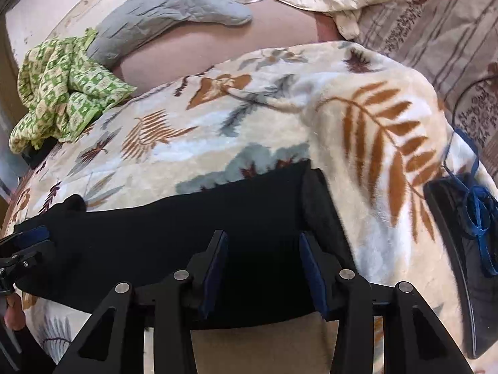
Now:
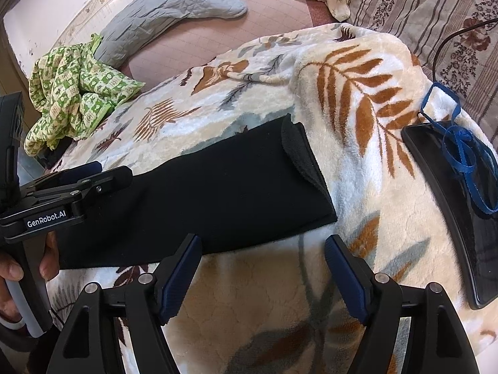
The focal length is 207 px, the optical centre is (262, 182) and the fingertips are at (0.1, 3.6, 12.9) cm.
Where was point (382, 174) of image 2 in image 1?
[410, 246]
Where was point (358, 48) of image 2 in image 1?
[388, 86]
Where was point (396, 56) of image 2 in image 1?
[425, 100]
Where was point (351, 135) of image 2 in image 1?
[382, 199]
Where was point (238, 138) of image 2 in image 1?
[252, 184]
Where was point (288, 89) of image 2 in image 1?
[300, 120]
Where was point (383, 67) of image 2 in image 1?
[412, 112]
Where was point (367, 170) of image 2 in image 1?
[398, 243]
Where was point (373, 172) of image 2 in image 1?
[404, 246]
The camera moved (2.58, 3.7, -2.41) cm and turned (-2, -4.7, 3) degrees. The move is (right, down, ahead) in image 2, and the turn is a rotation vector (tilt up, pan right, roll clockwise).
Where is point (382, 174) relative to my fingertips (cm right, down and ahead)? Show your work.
Same point in image 1: (410, 246)
Lens distortion: too large to triangulate
Depth ~ 11.9 cm
Right of the camera ~ 7.8 cm
Down from the camera ~ -0.5 cm
From the fingertips = (right, down, depth) - fingertips = (7.8, -0.5, 11.9) - (0.1, 3.6, 12.9) = (7.7, -4.1, -1.0) cm
Would the fingertips close on that exact spot? no
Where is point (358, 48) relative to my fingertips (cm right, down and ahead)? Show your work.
Same point in image 1: (388, 86)
Lens distortion: significant, but it mostly cancels in the depth
Corrected for the turn = (388, 86) rotated by (2, 4.7, -3) degrees = (409, 64)
Disparity in x = 409 - 358 = 51 px
Pixels from centre = 409 - 262 = 147 px
Depth = (focal length * move right - pixels from centre * move ahead) / disparity = (207 * 2.58 - 147 * (-2.41)) / 51 = (534.06 - (-354.27)) / 51 = 888.33 / 51 = 17.4 cm
Right of the camera ~ 10.6 cm
Down from the camera ~ -14.7 cm
From the fingertips = (right, down, depth) - fingertips = (10.6, -14.7, 17.4) - (0.1, 3.6, 12.9) = (10.5, -18.3, 4.5) cm
Would the fingertips close on that exact spot? no
